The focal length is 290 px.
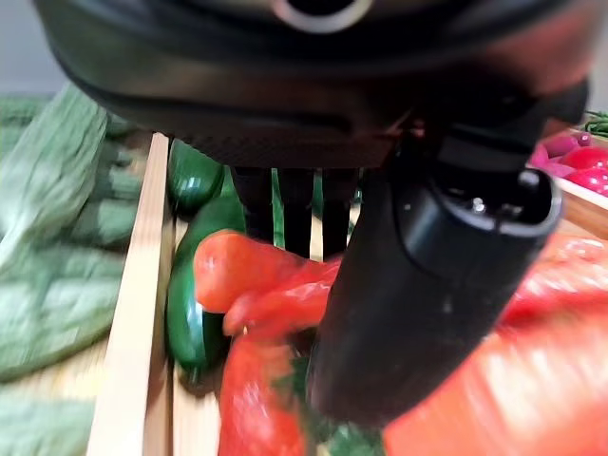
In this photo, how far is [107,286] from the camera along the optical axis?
0.15m

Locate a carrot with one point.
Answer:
(249, 277)

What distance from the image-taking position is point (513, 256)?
49 millimetres

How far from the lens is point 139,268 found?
0.15 meters

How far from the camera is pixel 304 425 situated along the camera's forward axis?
4.03 inches

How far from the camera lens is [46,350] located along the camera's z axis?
0.444ft

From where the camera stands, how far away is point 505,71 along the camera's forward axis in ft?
0.14

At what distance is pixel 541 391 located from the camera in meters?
0.10

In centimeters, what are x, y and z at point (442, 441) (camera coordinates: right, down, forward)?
(4.1, 6.7, 9.6)

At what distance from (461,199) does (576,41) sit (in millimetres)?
27

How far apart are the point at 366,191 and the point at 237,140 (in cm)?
3.2

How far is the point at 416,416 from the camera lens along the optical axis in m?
0.10

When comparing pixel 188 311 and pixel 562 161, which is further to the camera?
pixel 562 161

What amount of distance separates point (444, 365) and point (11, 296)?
0.19 metres

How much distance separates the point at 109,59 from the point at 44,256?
16.2cm

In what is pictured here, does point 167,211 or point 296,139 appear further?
point 167,211

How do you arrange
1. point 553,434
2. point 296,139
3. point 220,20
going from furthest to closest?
point 553,434 > point 296,139 > point 220,20

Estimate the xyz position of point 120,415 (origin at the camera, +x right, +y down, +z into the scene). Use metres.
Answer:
(-0.067, 0.058, 0.095)
